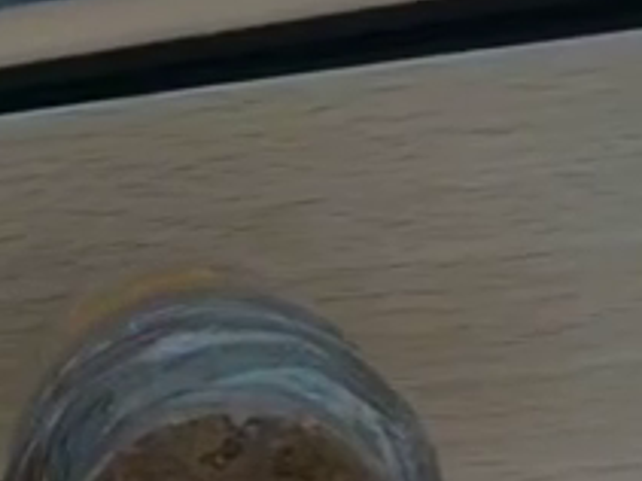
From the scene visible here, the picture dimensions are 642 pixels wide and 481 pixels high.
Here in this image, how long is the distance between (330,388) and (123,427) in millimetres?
18

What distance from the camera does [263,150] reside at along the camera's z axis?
0.143m

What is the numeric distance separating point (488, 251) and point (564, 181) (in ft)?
0.047

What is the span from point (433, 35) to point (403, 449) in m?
0.210

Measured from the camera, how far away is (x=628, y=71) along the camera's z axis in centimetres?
15.3

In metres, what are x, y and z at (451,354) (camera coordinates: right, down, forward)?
(0.018, 0.017, 0.149)

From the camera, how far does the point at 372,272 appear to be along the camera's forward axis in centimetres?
14.7

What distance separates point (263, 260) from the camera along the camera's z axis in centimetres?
14.4

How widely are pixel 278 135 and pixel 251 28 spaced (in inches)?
5.47

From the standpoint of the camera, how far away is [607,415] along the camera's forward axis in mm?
155

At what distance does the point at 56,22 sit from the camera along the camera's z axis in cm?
27.9

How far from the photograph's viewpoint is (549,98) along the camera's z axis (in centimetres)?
15.1

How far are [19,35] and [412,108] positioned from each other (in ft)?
0.542

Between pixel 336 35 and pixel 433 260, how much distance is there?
14.1 centimetres

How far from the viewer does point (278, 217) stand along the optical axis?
14.4 centimetres

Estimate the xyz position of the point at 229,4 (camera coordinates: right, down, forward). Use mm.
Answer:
(-27, -65, 283)

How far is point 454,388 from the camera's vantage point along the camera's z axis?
0.150m

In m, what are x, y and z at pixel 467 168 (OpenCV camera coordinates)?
(0.020, -0.010, 0.149)
